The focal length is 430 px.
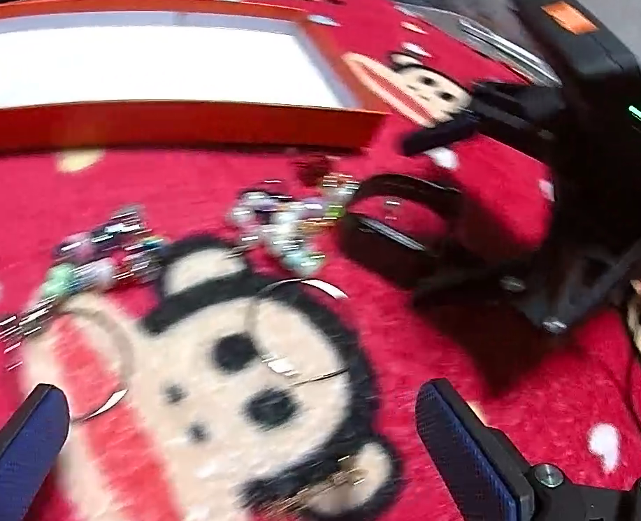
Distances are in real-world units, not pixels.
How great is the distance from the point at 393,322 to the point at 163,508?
13.0 cm

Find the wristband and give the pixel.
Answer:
(395, 229)

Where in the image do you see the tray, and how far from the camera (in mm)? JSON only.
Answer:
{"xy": [136, 82], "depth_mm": 265}

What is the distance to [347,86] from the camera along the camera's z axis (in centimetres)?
31.1

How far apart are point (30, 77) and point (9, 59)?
0.143ft

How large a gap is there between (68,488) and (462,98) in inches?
17.92

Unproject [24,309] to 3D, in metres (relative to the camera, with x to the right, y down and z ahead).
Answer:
(-0.121, 0.021, 0.146)

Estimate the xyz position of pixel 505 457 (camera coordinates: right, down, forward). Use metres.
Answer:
(0.042, 0.041, 0.080)

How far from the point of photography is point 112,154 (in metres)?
0.216

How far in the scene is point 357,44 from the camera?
0.430 m

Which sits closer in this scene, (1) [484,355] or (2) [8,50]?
(1) [484,355]

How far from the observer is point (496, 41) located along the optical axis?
0.675m

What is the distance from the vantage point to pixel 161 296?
0.173 m

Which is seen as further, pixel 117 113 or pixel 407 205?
pixel 407 205

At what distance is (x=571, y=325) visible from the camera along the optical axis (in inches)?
6.44

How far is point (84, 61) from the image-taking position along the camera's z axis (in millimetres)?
267

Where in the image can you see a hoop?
[297,334]

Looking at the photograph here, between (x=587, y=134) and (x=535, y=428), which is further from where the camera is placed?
(x=535, y=428)

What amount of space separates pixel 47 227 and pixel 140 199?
50 millimetres

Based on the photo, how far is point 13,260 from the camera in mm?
157
